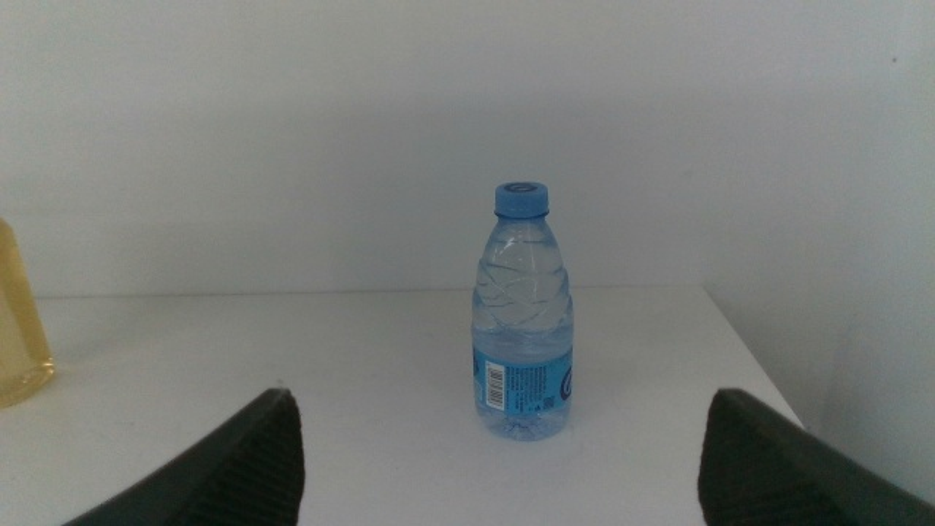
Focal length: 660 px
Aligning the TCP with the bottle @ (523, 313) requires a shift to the right.
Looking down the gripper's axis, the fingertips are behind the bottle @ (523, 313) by 259 mm.
